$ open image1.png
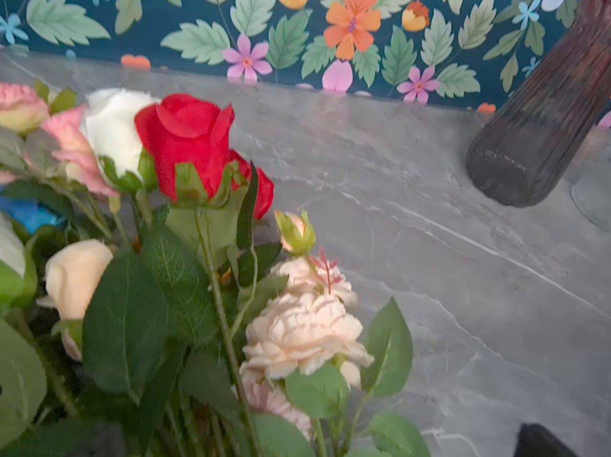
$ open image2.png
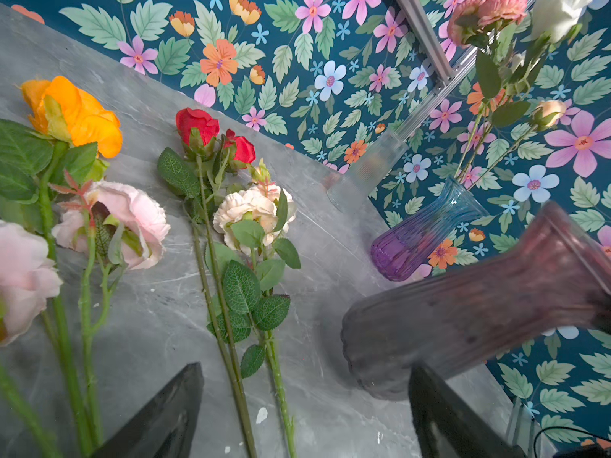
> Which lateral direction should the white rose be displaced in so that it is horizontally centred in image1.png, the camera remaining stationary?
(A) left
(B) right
B
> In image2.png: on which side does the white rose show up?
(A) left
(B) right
B
